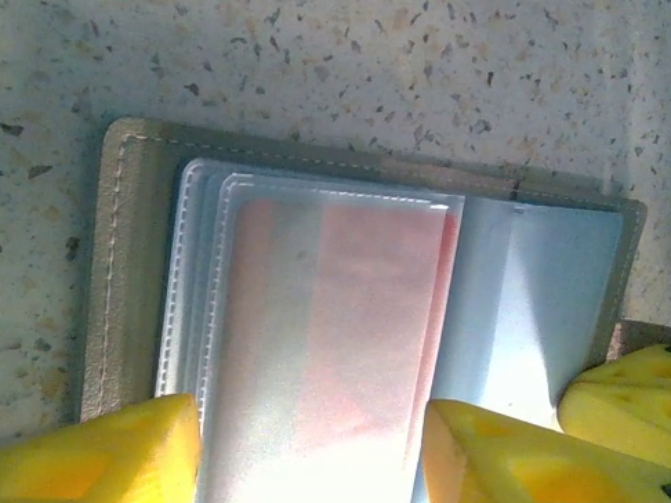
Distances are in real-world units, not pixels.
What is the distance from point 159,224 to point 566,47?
12.0 cm

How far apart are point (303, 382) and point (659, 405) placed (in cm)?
10.8

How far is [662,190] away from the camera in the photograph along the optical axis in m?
0.187

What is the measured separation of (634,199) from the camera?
17.9cm

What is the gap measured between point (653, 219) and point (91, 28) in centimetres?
18.3

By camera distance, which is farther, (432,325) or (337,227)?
(432,325)

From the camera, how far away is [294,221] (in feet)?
0.313

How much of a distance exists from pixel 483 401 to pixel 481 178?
0.059m

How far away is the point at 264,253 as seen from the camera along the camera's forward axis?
3.70 inches

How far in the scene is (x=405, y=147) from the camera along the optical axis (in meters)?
0.125

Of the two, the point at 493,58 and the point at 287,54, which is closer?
the point at 287,54

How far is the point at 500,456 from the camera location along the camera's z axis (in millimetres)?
72

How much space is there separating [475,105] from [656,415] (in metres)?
0.096

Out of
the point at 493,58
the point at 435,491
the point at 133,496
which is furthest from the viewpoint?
the point at 493,58

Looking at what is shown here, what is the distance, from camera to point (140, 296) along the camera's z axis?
9.8cm

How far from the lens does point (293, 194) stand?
9.5 cm

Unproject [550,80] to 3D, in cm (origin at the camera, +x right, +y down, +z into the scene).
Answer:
(5.8, -4.6, 14.7)

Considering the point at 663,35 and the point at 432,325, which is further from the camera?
the point at 663,35

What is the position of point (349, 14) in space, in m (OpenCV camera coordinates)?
(0.003, -0.049, 0.110)

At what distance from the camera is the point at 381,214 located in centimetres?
10.5

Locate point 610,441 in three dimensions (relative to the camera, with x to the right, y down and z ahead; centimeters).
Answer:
(7.6, 5.3, 15.6)

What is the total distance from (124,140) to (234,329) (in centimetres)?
3.9

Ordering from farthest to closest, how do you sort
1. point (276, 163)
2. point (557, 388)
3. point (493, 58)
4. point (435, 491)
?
1. point (557, 388)
2. point (493, 58)
3. point (276, 163)
4. point (435, 491)
